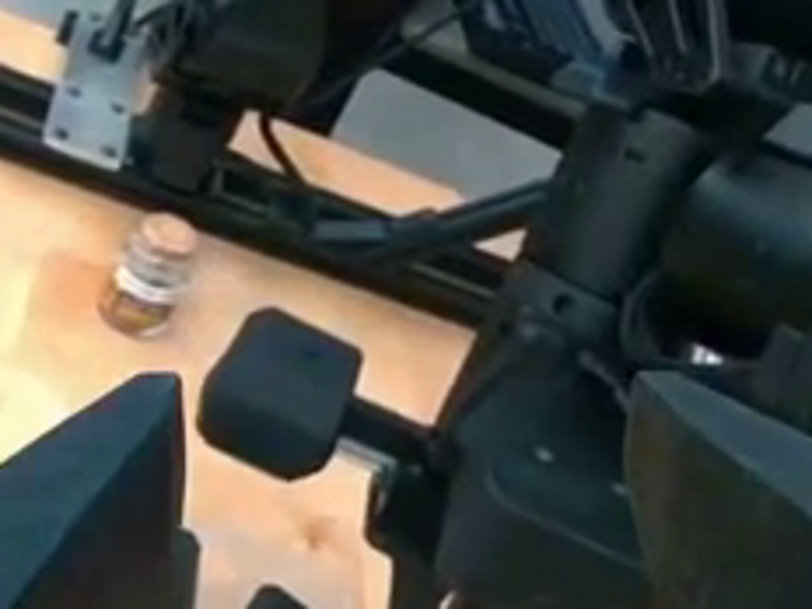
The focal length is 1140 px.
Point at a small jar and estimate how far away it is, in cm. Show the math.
Location: (152, 281)
Edges: (126, 333), (177, 218)
Size in pixels = sqrt((177 - 126)^2 + (333 - 218)^2) = 126 px
Physical size: about 6.8 cm
Distance = focal length * physical size / size in pixels = 1140 * 6.8 / 126 = 61.5 cm
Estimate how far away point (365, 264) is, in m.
0.742
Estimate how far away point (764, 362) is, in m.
0.253
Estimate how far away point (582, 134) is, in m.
0.319
